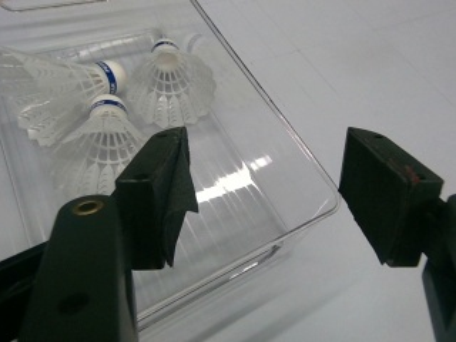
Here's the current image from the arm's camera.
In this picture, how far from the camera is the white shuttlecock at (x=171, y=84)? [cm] 25.9
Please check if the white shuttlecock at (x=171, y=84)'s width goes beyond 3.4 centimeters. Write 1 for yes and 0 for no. 1
